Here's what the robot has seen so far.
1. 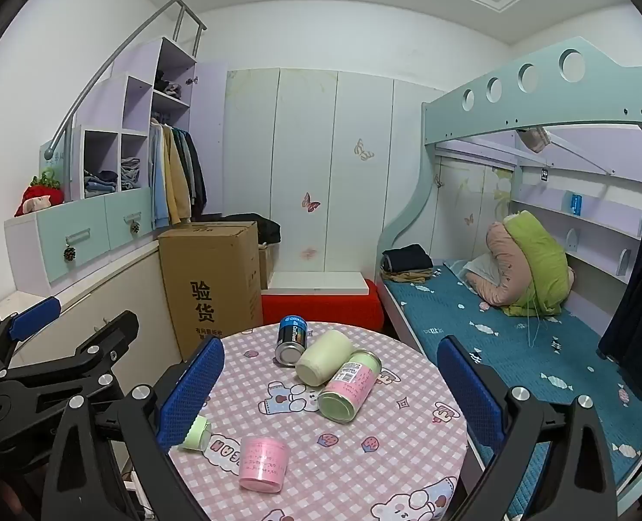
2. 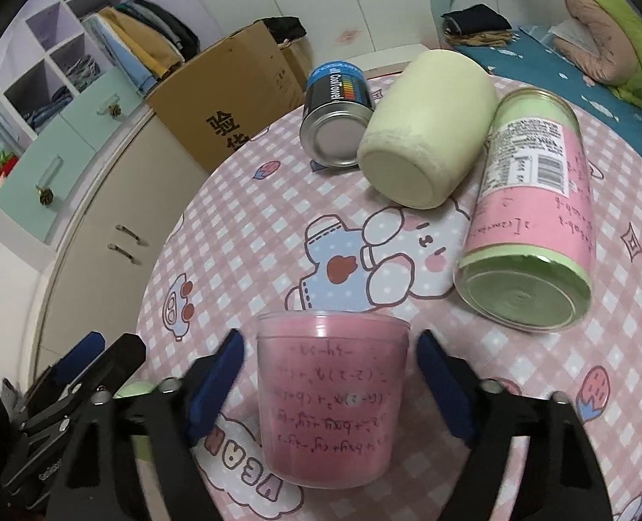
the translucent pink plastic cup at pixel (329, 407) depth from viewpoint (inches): 3.2
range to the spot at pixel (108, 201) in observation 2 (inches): 23.6
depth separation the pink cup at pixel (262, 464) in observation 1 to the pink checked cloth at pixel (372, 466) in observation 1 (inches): 1.7
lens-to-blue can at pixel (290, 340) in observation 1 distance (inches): 20.1
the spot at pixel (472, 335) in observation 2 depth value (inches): 4.7
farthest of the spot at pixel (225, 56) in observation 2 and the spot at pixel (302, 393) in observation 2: spot at pixel (225, 56) in observation 2
